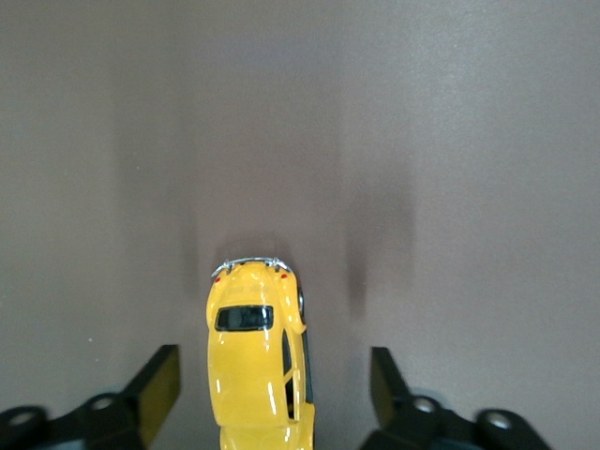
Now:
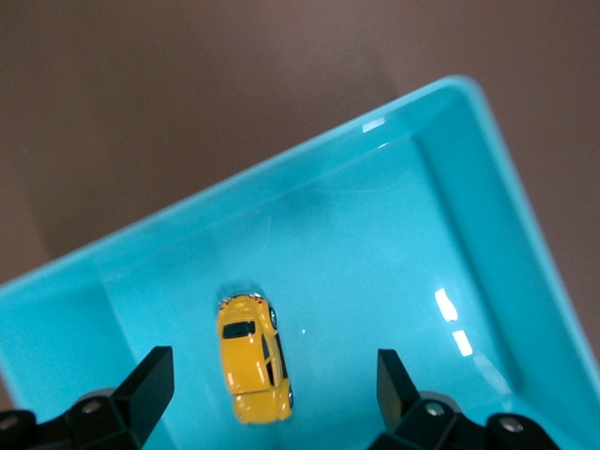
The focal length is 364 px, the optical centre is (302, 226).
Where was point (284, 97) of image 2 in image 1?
out of view
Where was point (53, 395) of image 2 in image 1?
out of view
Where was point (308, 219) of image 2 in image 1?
out of view
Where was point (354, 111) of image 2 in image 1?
out of view
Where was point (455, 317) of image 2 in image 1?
out of view
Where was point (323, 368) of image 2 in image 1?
out of view
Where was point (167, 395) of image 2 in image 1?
on the gripper
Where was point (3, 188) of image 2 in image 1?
[41, 385]
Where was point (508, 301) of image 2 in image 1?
out of view
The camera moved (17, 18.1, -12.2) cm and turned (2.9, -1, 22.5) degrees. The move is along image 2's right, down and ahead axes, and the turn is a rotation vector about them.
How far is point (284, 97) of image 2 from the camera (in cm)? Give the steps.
In image 1: out of view, so can't triangulate
Estimated depth: about 28.4 cm
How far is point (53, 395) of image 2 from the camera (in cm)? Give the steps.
In image 1: out of view, so can't triangulate
Estimated depth: about 23.4 cm
